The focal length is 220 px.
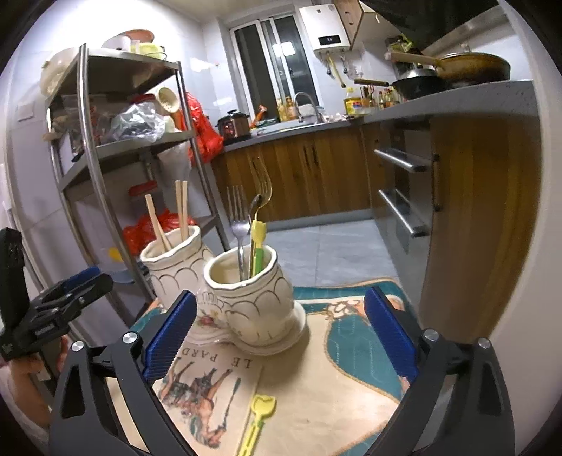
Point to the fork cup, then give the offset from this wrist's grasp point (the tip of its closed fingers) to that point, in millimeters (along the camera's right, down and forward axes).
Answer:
(246, 291), offset (-33, 18, 62)

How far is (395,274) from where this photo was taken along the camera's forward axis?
100.8 centimetres

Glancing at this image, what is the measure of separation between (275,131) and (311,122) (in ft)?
1.202

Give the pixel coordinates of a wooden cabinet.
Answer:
(474, 218)

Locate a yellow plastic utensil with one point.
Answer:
(258,417)

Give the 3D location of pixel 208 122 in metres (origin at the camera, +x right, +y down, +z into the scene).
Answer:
(-0.522, -0.786, 1.353)

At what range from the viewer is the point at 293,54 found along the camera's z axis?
1.675 meters

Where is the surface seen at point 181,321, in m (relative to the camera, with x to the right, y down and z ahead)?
(-0.049, 0.044, 0.091)

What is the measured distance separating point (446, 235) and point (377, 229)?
3.553 feet

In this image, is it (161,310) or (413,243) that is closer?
(161,310)

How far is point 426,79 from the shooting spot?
61.4 centimetres

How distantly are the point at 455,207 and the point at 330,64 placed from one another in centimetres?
191.7

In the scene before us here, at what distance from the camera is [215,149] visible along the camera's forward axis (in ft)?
4.639

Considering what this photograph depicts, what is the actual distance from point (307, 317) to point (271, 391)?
11.8 centimetres

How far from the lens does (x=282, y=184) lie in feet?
5.364

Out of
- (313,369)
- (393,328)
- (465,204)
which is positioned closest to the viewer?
(393,328)

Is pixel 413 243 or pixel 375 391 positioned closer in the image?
pixel 375 391

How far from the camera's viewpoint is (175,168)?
1.005 m

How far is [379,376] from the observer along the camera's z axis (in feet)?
0.558

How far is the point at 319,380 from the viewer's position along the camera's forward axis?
0.621ft
